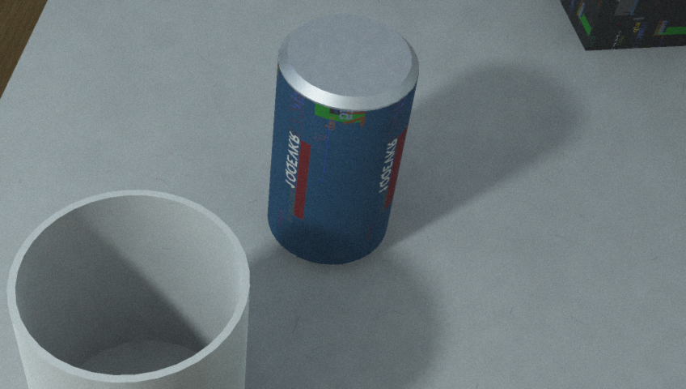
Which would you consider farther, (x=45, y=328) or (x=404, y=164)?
(x=404, y=164)

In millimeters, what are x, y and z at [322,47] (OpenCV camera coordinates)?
(-10, -68, 470)

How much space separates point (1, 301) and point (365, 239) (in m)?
0.186

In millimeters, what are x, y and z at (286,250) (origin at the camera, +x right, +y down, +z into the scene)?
(-30, 29, 539)

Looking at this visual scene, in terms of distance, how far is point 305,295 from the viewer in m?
0.526

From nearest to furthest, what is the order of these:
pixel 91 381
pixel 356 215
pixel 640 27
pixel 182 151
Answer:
1. pixel 91 381
2. pixel 356 215
3. pixel 182 151
4. pixel 640 27

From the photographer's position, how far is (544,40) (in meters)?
0.686

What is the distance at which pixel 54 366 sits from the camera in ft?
1.177

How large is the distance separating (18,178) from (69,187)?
0.029m

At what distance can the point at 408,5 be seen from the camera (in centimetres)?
69.6

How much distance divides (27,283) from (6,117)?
0.217 m

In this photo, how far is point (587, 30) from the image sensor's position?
675 mm

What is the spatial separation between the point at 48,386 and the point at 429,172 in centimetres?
28.4

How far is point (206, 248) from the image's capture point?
1.398ft

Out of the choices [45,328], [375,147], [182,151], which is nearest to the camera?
[45,328]

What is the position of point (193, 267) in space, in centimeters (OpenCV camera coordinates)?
(-6.5, 3.2, 44.3)

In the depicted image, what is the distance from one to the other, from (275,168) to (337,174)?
0.136 feet

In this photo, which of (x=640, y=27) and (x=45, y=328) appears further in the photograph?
(x=640, y=27)

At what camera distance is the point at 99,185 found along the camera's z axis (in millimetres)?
562

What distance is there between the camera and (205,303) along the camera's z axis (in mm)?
457

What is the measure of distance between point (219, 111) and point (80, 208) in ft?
0.693

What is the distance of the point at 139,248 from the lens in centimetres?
44.0

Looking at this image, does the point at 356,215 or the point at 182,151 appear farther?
the point at 182,151
